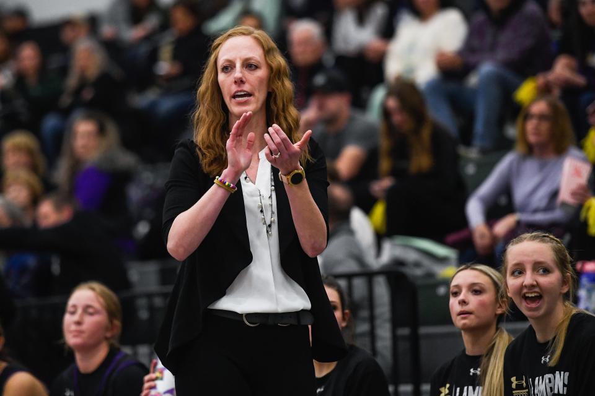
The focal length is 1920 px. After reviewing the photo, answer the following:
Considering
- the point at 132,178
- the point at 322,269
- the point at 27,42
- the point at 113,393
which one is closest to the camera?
the point at 113,393

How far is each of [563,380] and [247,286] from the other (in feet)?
4.80

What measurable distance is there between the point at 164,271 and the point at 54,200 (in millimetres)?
1893

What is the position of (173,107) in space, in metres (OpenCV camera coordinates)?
(-1.40, -1.03, 21.80)

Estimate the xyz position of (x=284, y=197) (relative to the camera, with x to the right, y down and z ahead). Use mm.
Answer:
(-44, -1, 6328)

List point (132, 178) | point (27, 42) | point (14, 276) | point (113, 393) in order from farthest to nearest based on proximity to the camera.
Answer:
1. point (27, 42)
2. point (132, 178)
3. point (14, 276)
4. point (113, 393)

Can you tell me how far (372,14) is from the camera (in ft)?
66.4

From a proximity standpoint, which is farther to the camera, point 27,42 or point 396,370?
point 27,42

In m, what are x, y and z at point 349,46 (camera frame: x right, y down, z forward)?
(0.56, -1.63, 20.53)

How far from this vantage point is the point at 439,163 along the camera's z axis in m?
14.7

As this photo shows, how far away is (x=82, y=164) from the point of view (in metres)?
18.3

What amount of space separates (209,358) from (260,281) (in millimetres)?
308

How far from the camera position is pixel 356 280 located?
12.0 meters

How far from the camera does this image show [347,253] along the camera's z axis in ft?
41.5

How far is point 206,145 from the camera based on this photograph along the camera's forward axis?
251 inches

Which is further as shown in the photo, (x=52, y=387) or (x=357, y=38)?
(x=357, y=38)

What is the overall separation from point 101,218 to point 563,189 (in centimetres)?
621

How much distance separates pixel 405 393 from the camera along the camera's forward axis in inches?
449

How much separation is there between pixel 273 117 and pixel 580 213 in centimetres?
475

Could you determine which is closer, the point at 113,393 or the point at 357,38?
the point at 113,393

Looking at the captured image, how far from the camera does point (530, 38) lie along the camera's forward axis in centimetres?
1617

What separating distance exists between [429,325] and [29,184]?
17.9 feet

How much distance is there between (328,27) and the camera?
2155cm
